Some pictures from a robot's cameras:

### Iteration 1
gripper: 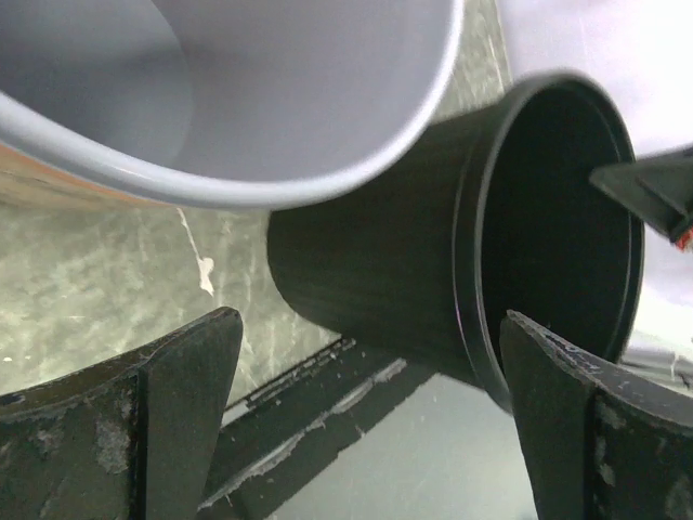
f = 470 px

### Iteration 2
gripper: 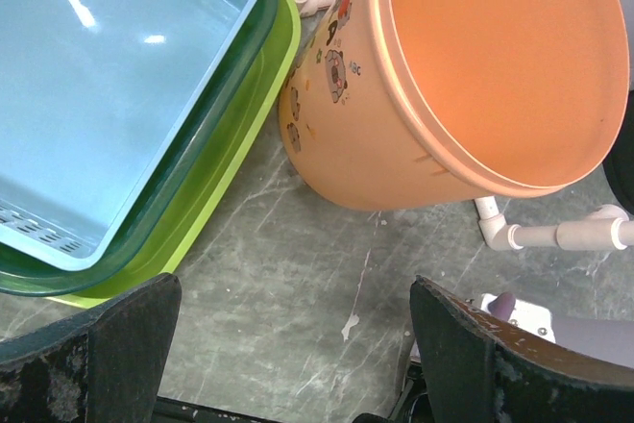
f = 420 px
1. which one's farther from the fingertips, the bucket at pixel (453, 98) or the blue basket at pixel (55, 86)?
bucket
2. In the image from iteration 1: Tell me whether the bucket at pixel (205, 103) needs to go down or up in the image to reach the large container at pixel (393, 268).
down
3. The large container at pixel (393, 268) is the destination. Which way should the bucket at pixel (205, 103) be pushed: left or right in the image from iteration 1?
right
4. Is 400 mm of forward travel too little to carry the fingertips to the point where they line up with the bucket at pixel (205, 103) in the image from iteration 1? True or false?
false
